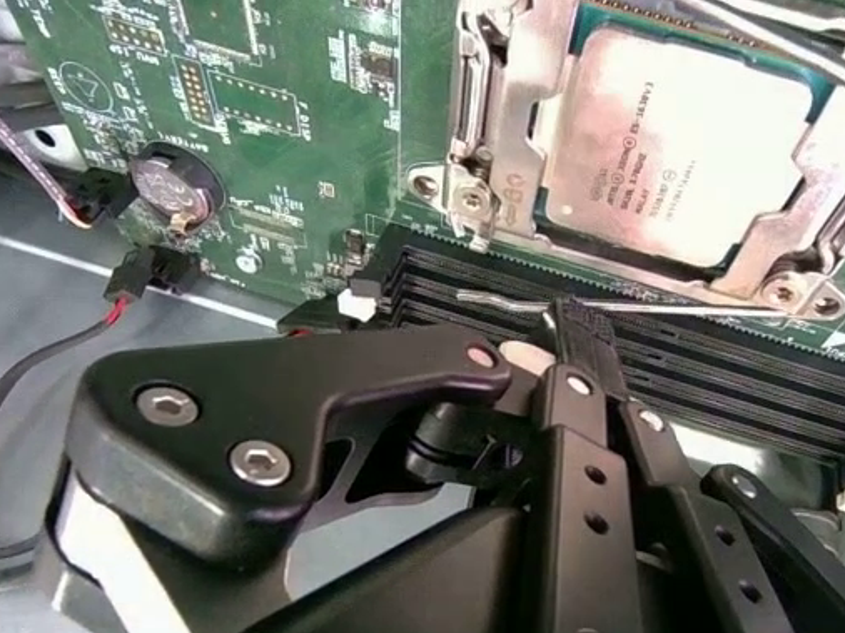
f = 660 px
Edge to edge, the cpu at <675, 146> spans 4.4 cm.
In this image, the depth of the cpu at <675, 146> is roughly 11.7 cm.
The camera's distance to the thin silver lever at <683, 309> comes out to 15.6 cm.
The scene depth at the cover at <513, 146> is 12.7 cm.
